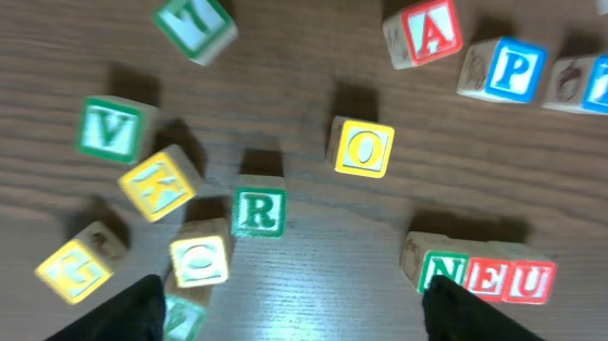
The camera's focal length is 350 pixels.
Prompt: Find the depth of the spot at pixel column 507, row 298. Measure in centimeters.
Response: about 23.3 centimeters

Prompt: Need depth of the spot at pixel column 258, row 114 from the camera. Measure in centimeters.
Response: about 21.8 centimeters

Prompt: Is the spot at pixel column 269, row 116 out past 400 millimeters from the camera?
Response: no

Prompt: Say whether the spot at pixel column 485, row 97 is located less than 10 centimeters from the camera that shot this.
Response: no

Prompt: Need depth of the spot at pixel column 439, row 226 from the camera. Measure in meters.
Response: about 0.250 meters

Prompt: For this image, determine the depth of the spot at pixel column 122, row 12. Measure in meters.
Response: about 0.197 meters

